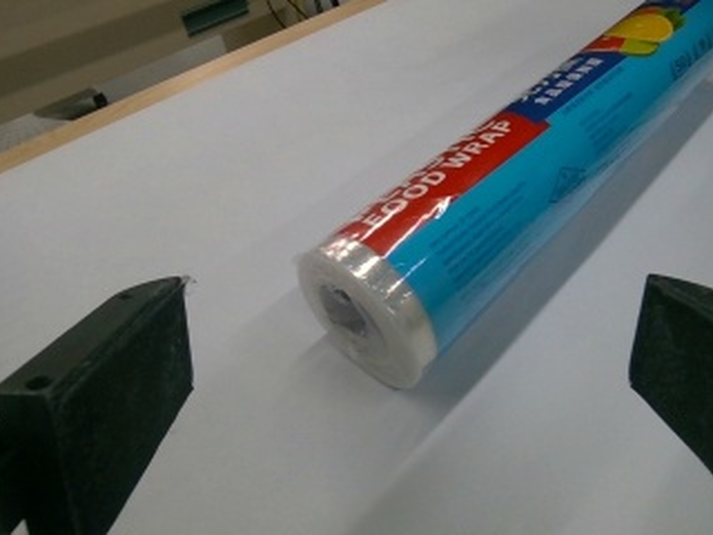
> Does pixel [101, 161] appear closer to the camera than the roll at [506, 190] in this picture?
No.
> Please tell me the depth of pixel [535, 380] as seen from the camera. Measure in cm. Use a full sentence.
Looking through the camera, pixel [535, 380] is about 17.5 centimetres away.
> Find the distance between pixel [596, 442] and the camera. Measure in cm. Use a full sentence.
The z-distance from the camera to pixel [596, 442] is 15.6 centimetres.
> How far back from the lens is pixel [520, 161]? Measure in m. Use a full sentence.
Pixel [520, 161] sits 0.180 metres from the camera.
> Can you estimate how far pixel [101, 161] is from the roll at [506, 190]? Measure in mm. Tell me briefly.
Straight-line distance, the roll at [506, 190] to pixel [101, 161]: 293 millimetres.
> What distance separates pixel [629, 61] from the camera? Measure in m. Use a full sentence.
The estimated depth of pixel [629, 61] from the camera is 0.219 metres.
